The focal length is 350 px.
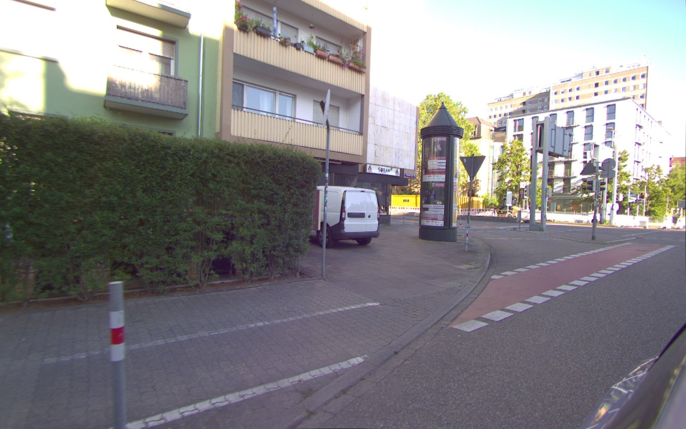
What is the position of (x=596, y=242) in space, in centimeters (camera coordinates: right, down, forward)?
(1113, 135, 1529)

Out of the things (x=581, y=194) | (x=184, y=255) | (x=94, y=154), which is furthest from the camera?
(x=581, y=194)

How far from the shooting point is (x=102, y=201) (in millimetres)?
4865

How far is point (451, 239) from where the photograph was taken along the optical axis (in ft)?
45.9

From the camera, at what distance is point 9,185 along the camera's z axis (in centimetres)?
431

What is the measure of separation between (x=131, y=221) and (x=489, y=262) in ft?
27.2

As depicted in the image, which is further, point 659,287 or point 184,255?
point 659,287

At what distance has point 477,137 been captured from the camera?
2658 inches

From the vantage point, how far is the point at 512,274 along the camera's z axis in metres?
8.01

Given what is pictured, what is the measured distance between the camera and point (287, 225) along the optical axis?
258 inches

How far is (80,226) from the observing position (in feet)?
16.4

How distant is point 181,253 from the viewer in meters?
5.60

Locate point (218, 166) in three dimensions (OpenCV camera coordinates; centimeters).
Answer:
(-193, -68, 569)

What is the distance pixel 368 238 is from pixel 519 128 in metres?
65.6

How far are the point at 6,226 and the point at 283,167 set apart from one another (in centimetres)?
381

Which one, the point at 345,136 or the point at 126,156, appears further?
the point at 345,136

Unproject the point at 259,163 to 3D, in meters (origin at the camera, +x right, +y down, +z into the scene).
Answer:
(-1.35, -0.77, 6.05)

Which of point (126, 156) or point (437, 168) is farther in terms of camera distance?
point (437, 168)

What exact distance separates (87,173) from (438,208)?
11.8m

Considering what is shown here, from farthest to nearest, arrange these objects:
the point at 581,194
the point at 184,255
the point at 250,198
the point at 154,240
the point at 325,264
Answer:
the point at 581,194 → the point at 325,264 → the point at 250,198 → the point at 184,255 → the point at 154,240

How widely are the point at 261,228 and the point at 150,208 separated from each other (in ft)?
5.96

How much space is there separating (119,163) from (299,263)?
346 cm

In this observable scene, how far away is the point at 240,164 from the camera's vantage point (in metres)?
5.88
